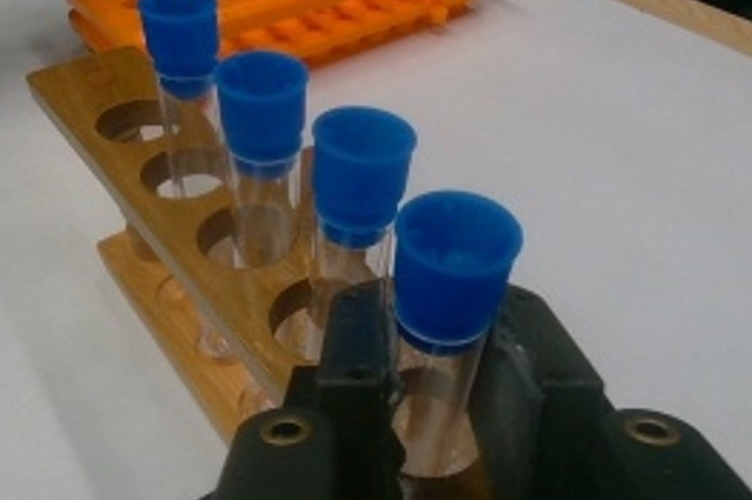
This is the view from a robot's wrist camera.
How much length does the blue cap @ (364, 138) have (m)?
0.020 m.

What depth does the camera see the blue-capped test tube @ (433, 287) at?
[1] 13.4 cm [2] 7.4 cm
2

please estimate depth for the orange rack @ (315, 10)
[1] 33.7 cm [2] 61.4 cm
1

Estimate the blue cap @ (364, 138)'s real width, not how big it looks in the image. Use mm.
13 mm.

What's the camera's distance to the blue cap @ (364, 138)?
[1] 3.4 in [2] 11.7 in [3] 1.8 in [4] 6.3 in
1

